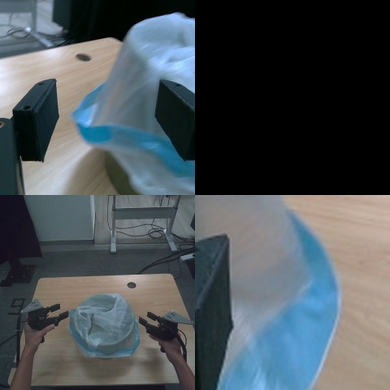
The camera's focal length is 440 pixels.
- Which one is more in the foreground, pixel (198, 246) or pixel (360, 317)?
- pixel (198, 246)
- i need the depth for pixel (350, 342)
- 28.6 centimetres
- Which is nearer in depth, pixel (368, 378) or pixel (358, 303)?
- pixel (368, 378)
